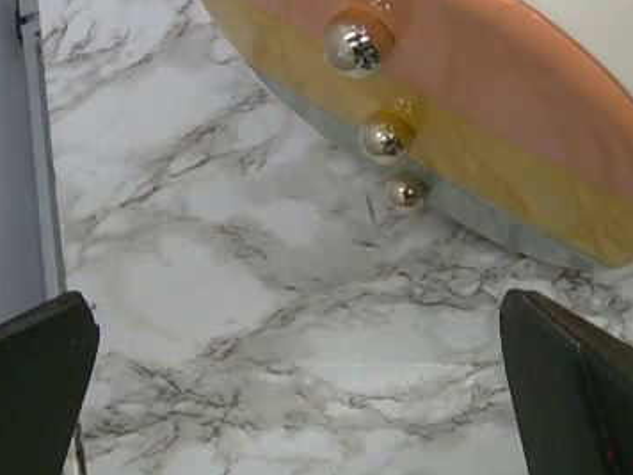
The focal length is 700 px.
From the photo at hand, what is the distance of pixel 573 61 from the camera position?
181mm

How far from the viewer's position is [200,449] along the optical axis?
1.391 ft

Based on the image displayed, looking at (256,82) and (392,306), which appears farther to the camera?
(256,82)

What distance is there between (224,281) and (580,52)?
30.5 centimetres

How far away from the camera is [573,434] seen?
0.351 ft

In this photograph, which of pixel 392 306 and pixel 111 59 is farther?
pixel 111 59

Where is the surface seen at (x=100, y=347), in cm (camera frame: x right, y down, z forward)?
(-14.0, 7.1, 45.7)

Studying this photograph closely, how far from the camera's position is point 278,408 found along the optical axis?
418 mm

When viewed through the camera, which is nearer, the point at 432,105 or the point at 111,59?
the point at 432,105

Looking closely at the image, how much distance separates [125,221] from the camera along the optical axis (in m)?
0.476

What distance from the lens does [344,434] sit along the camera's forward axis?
0.404 meters

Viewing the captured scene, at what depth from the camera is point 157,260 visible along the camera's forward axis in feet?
1.518

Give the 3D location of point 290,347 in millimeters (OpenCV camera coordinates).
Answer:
(-16, 66, 425)

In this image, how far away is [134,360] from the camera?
0.449 m

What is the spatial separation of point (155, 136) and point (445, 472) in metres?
0.289

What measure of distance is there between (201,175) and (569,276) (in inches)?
9.54

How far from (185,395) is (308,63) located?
0.232 meters

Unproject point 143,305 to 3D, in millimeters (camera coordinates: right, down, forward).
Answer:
(-113, 44, 457)

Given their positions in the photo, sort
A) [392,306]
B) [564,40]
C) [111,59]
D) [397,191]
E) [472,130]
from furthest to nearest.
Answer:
[111,59], [392,306], [397,191], [472,130], [564,40]

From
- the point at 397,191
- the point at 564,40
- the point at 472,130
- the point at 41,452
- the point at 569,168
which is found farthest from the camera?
the point at 397,191

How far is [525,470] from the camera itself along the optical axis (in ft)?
1.230

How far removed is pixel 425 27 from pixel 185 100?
0.309 meters

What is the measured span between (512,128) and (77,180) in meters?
0.349
